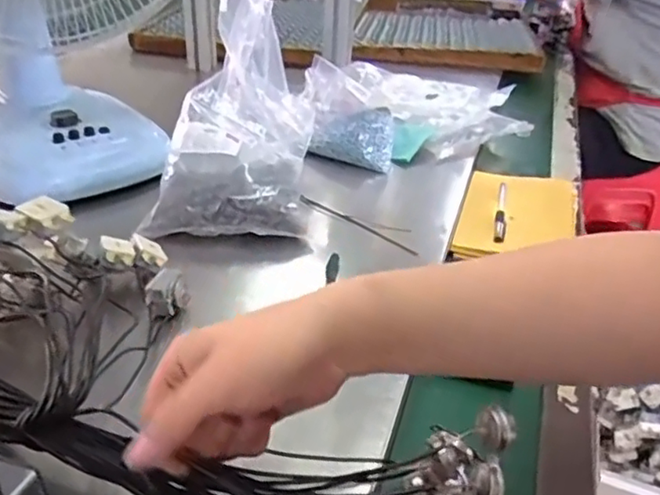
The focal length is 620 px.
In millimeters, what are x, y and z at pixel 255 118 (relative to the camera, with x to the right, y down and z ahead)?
(-89, -154, 740)

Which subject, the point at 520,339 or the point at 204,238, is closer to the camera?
the point at 520,339

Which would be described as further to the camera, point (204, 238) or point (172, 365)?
point (204, 238)

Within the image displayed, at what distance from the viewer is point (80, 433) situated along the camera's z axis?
0.366 m

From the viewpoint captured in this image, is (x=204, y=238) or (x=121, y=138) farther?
(x=121, y=138)

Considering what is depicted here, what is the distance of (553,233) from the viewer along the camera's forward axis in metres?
0.745

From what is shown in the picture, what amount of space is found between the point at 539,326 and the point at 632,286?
0.054m

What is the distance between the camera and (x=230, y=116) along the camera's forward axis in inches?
28.66

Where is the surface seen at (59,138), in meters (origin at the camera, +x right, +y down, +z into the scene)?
(-0.309, -0.125, 0.709)

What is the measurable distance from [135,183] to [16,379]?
10.48 inches

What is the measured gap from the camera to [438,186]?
835mm

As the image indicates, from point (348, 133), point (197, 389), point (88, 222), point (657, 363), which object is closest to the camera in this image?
point (197, 389)

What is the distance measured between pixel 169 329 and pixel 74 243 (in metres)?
0.110

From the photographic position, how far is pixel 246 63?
77.9 centimetres

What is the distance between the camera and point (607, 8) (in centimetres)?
142.5

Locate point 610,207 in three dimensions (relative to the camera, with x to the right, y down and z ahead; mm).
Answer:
(765, -108, 1691)

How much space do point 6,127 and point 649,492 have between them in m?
1.057

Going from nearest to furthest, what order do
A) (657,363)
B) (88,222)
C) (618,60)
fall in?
(657,363), (88,222), (618,60)

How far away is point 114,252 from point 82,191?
180mm

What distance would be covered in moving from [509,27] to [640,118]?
38.3 centimetres

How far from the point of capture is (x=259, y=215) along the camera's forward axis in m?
0.632

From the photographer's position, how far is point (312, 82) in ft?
2.872

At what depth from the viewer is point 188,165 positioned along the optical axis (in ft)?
2.177
